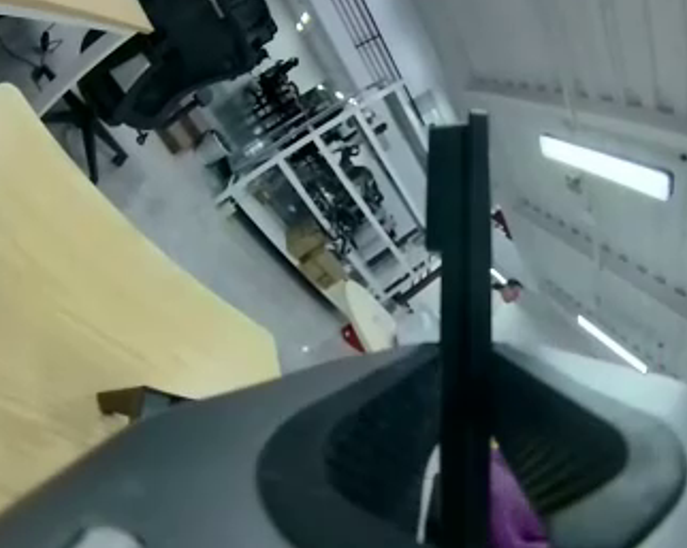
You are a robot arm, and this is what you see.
How far do you reckon pixel (670, 274) is from pixel (267, 116), in feet? Number only.
19.4
Relative to the camera, is pixel (165, 156) nearer than pixel (267, 116)? Reply YES or NO.
YES.
At what distance from the camera does pixel (670, 274) appear, in feet? Number only.
6.2
Depth estimate for pixel (406, 22), please. Give it in feet. Number only.
20.9
Give me the direct distance from pixel (636, 139) to pixel (656, 312). Give it in feet. Number only.
7.0
how far away is pixel (636, 139) from the camera in this shot
Give it in feet. Number only.
4.6
